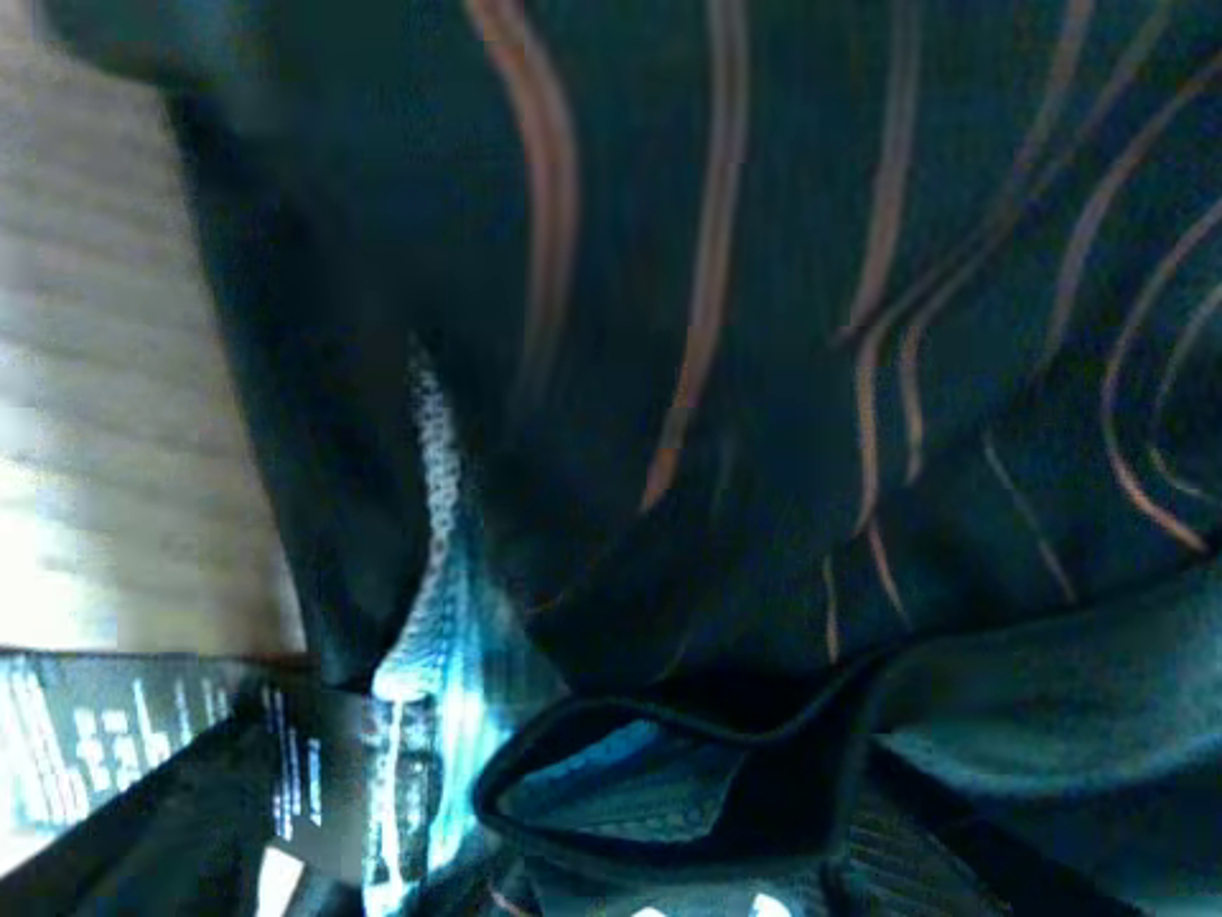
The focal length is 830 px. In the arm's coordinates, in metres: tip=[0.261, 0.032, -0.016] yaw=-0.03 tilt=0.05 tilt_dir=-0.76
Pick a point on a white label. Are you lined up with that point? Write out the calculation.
White label: pixel (42, 739)
Where the gripper would land: (523, 742)
Error right in the image ≈ -0.057 m
Error up in the image ≈ -0.001 m
Image right, in the arm's axes = (cos(yaw), sin(yaw)) = (cos(-0.03), sin(-0.03)) = (1.000, -0.030)
Image up, in the arm's axes = (-sin(yaw), cos(yaw)) = (0.030, 1.000)
Move = error right * image right + error up * image up = -0.057 * (1.000, -0.030) + (-0.001) * (0.030, 1.000) = (-0.057, 0.001) m
Goal = tip + move = (0.261, 0.032) + (-0.057, 0.001) = (0.204, 0.033) m
Length of the move = sqrt((-0.057)^2 + 0.001^2) = 0.057 m
Lined up (within 0.02 m)? 0.057 >= 0.02, so no
